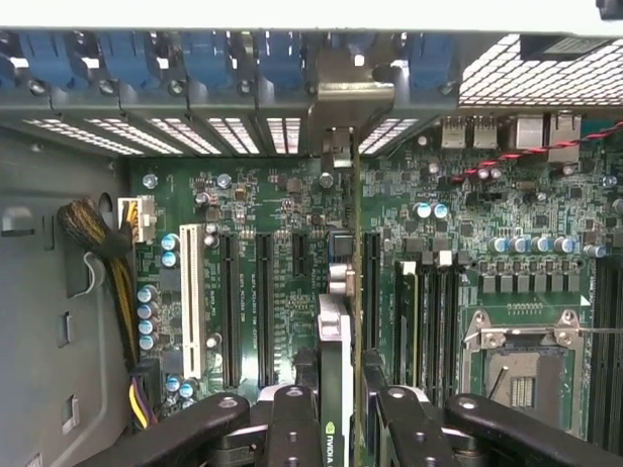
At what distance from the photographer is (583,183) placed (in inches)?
9.35

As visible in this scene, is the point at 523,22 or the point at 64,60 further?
the point at 64,60

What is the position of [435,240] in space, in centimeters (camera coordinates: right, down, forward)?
(7.2, 0.4, 23.1)

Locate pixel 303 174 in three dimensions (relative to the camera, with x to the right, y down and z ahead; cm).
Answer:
(-0.4, -3.4, 23.1)

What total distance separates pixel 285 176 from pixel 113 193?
95 millimetres

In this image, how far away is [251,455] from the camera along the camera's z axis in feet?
0.307

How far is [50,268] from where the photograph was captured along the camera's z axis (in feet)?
0.536

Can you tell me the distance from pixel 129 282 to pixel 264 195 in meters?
0.088

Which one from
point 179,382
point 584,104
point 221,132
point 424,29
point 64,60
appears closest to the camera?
point 424,29

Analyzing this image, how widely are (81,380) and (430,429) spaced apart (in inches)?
6.64

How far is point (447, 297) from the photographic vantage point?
234mm

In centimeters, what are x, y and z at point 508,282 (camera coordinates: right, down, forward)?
(11.5, 2.9, 23.1)

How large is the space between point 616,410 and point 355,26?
0.290 meters

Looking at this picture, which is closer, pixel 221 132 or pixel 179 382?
pixel 221 132

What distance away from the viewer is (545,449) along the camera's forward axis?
0.080 metres

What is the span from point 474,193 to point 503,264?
0.048 metres

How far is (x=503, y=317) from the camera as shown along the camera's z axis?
9.42 inches

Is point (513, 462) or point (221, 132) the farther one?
point (221, 132)

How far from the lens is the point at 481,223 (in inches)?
9.29

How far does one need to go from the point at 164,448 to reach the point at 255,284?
0.153 meters

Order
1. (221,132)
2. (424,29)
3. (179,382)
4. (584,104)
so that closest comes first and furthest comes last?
(424,29)
(221,132)
(584,104)
(179,382)

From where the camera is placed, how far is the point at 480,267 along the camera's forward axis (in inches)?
9.33

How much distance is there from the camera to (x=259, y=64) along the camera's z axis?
11.0 centimetres
